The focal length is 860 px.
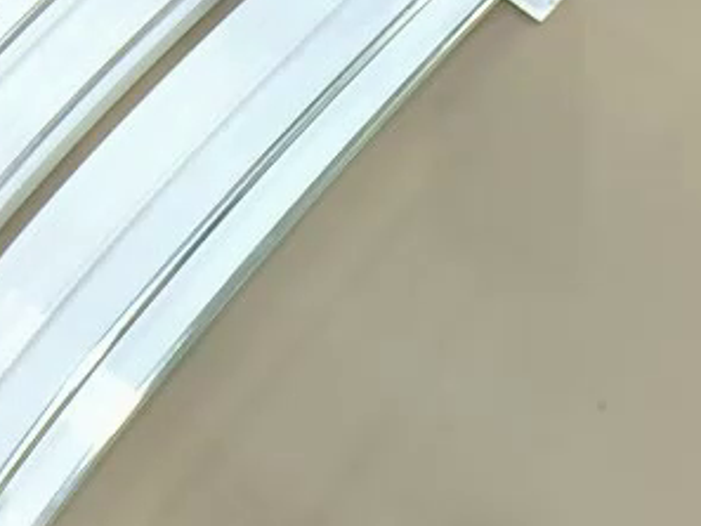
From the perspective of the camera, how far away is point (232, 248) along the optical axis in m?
0.260

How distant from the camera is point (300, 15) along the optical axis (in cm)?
28.7

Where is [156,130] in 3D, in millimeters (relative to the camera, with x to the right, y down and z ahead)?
(-63, -43, 271)

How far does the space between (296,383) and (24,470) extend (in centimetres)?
8.6

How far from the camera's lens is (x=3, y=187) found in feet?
0.845

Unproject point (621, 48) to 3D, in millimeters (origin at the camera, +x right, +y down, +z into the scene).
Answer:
(97, -80, 296)

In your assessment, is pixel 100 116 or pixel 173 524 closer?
pixel 173 524

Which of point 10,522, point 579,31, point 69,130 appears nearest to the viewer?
point 10,522

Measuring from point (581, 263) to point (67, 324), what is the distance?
0.533 feet

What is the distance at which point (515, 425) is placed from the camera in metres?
0.252

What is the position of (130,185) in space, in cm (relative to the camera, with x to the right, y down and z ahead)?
(-6.9, -2.5, 26.5)

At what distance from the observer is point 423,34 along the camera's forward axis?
0.941ft

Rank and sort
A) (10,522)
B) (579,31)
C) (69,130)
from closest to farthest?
1. (10,522)
2. (69,130)
3. (579,31)

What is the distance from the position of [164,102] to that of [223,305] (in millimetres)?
71

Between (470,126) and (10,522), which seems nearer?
(10,522)

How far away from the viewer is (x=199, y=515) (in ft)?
0.787

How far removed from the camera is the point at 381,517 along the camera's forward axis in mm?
242

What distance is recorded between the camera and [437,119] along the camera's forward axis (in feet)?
0.926

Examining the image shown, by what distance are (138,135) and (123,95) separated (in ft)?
0.054

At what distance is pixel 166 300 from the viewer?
0.834ft

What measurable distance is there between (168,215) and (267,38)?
0.229 ft

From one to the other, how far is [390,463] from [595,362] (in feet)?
0.237

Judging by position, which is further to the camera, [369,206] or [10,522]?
[369,206]
